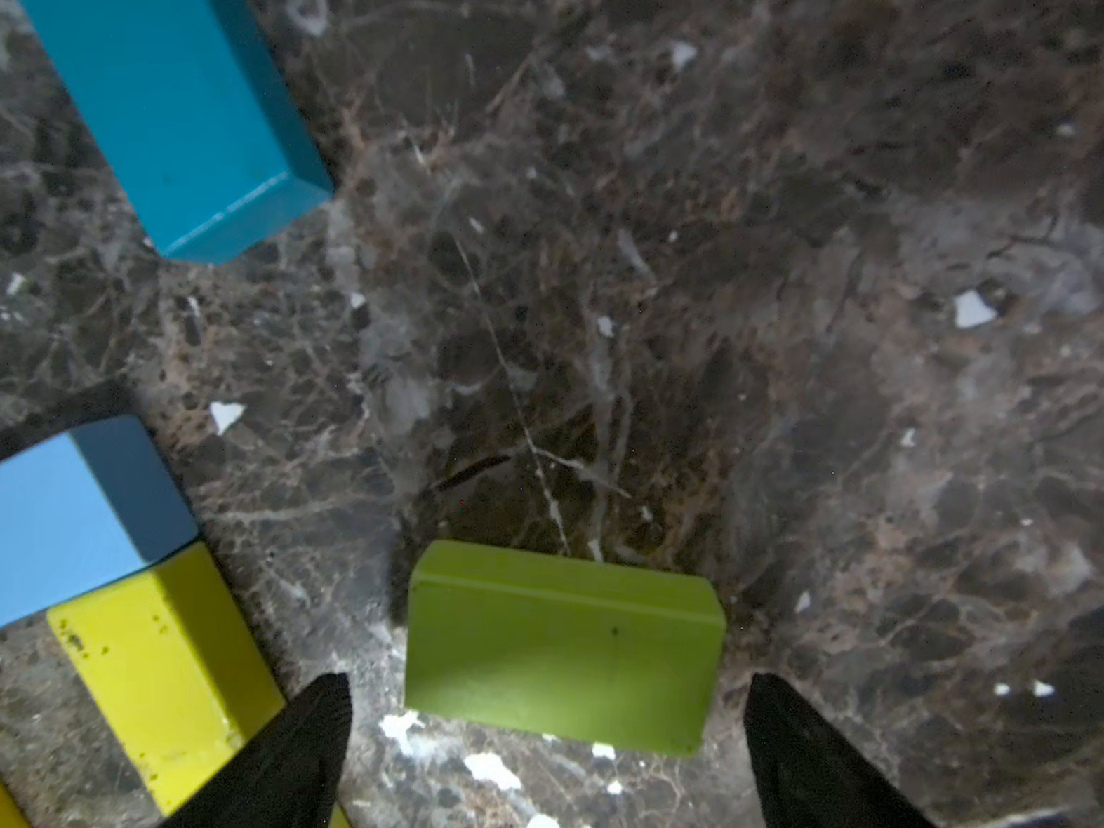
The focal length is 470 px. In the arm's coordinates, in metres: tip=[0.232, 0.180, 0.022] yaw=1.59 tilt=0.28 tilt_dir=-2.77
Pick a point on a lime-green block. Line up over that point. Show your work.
Lime-green block: at (563, 643)
Spot straight below the gripper: (548, 689)
Offset right in the image: about 0.002 m
Offset up in the image: about 0.012 m
Image right, in the arm's axes = (cos(yaw), sin(yaw)) = (cos(1.59), sin(1.59)) = (-0.019, 1.000)
Image up, in the arm's axes = (-sin(yaw), cos(yaw)) = (-1.000, -0.019)
Move = offset right * image right + offset up * image up = 0.002 * (-0.019, 1.000) + 0.012 * (-1.000, -0.019) = (-0.012, 0.002) m
Goal = tip + move = (0.232, 0.180) + (-0.012, 0.002) = (0.220, 0.182) m
Length of the move = sqrt((-0.012)^2 + 0.002^2) = 0.012 m
Lined up already (within 0.02 m)? 0.012 < 0.02, so yes
